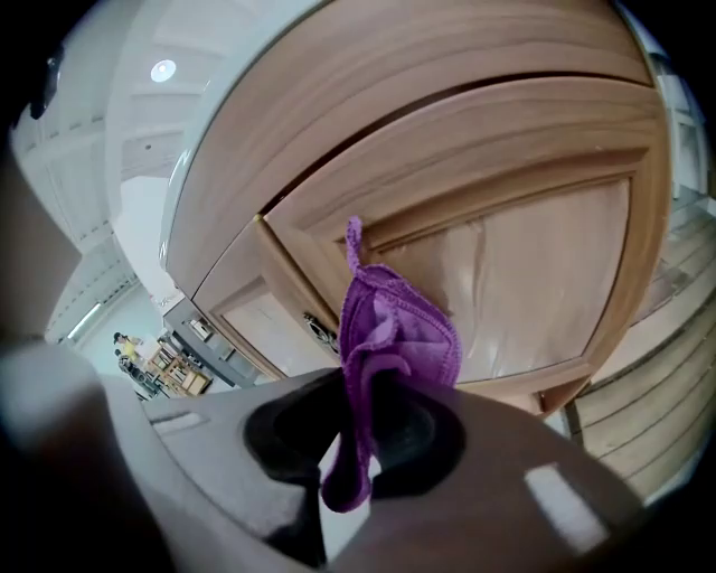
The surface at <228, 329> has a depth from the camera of 26 centimetres.
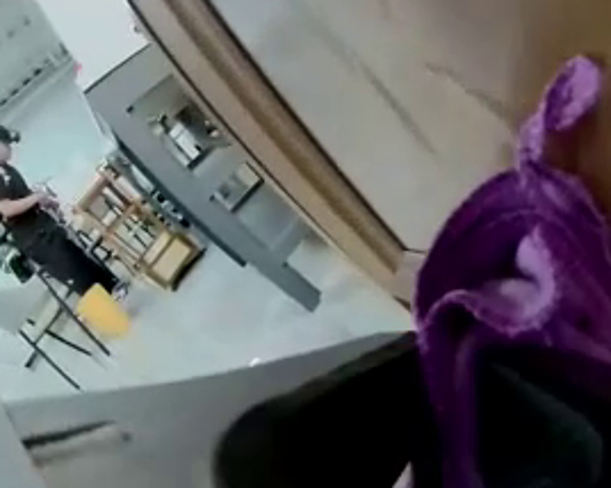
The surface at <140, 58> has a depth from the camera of 75 centimetres.
